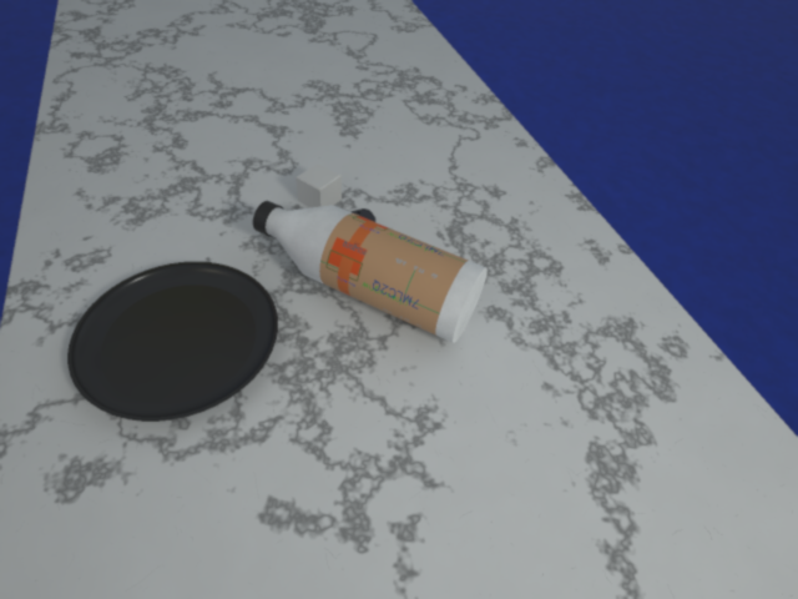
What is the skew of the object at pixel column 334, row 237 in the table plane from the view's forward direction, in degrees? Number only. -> 67
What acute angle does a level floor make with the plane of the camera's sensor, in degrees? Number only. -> 41
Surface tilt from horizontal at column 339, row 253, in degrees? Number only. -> 48
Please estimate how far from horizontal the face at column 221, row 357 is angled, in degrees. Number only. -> 0
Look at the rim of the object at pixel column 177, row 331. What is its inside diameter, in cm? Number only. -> 15.1
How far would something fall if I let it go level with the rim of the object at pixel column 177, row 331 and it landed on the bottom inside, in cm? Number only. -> 1.0
